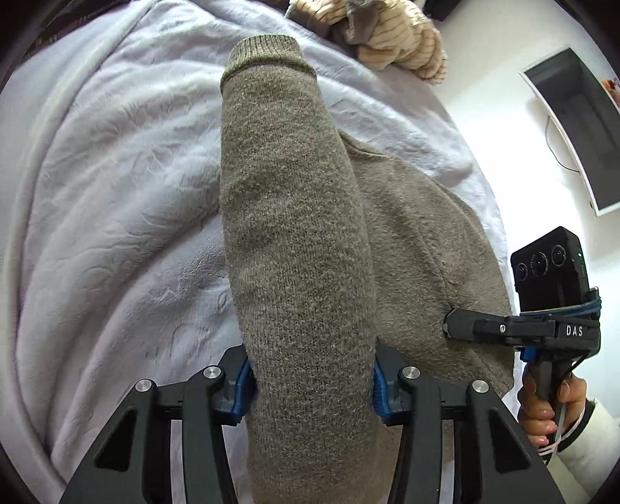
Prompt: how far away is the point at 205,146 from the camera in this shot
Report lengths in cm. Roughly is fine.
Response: The camera is 17 cm from the point at 205,146.

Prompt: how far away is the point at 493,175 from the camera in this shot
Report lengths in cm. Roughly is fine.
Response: The camera is 94 cm from the point at 493,175.

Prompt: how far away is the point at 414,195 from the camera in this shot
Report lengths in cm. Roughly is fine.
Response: The camera is 17 cm from the point at 414,195.

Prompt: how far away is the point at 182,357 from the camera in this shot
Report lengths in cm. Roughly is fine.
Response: The camera is 14 cm from the point at 182,357.

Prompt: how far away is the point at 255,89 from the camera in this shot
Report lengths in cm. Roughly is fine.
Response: The camera is 9 cm from the point at 255,89.

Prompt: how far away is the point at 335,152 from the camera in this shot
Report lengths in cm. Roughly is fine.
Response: The camera is 10 cm from the point at 335,152.

